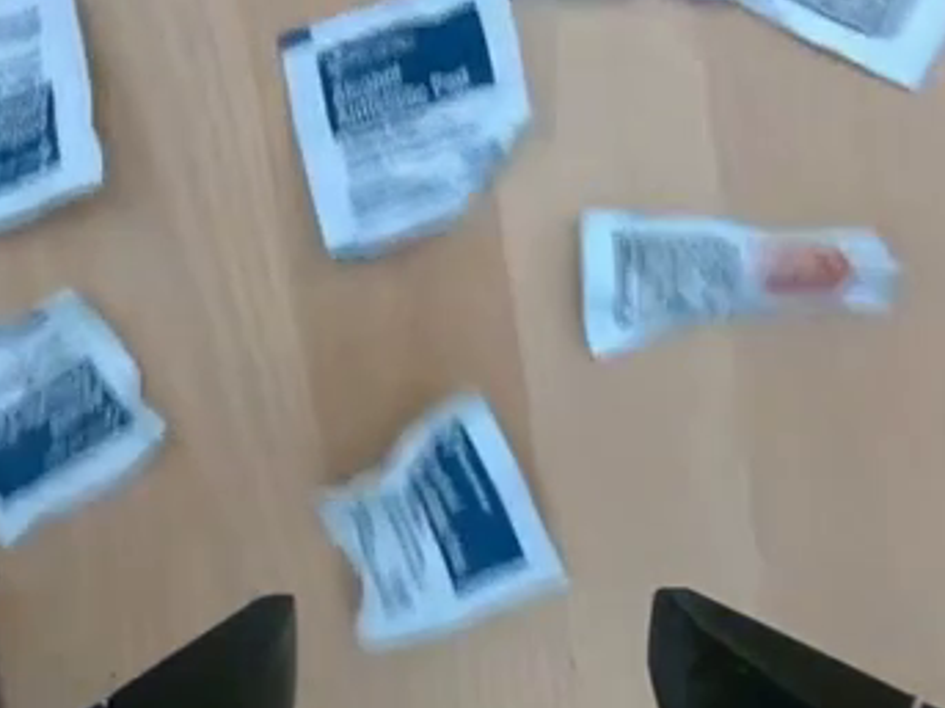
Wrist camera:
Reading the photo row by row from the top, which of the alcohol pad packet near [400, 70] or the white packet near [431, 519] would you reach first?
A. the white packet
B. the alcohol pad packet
B. the alcohol pad packet
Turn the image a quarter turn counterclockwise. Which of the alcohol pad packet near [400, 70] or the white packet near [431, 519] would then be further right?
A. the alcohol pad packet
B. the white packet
B. the white packet
